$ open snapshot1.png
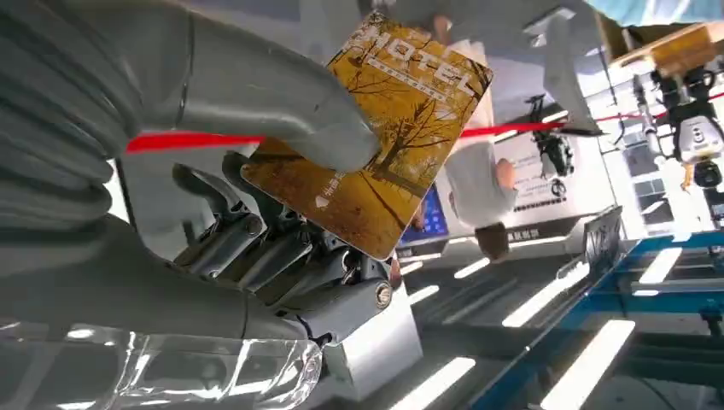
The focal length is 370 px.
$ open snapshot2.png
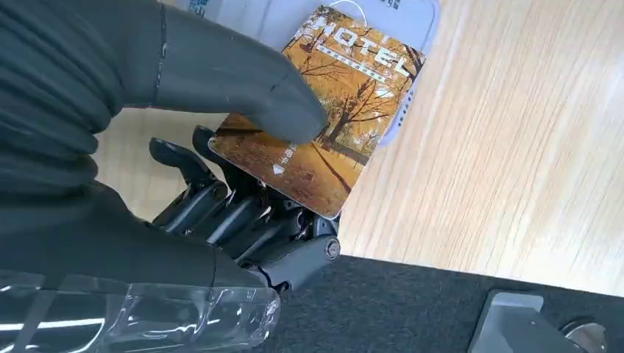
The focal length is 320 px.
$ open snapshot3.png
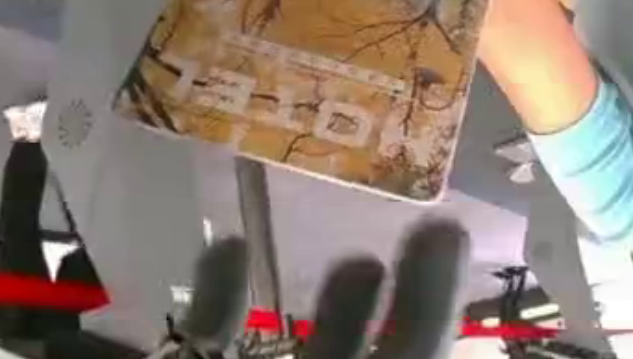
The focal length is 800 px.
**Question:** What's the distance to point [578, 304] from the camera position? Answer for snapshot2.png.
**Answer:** The camera is 4.9 feet from point [578, 304].

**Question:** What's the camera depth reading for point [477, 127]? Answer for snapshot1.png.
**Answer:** About 7.4 feet.

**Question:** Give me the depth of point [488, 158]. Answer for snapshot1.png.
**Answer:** Maybe 7.3 feet.

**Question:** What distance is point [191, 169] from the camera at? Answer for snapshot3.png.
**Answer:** Estimated at 5.3 feet.

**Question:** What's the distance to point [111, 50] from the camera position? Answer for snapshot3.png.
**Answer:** About 5.1 feet.

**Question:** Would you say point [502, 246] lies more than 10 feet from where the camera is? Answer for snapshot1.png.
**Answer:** Nope.

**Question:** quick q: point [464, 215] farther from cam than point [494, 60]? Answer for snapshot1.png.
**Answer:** Nope.

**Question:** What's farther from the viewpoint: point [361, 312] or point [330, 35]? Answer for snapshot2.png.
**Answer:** Point [361, 312] is the farther one.

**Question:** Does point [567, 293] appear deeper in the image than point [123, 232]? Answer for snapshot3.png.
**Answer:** Yep.

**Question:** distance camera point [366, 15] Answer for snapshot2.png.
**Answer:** 0.5 feet, roughly.

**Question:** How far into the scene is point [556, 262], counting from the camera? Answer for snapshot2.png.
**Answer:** That's 0.9 feet.

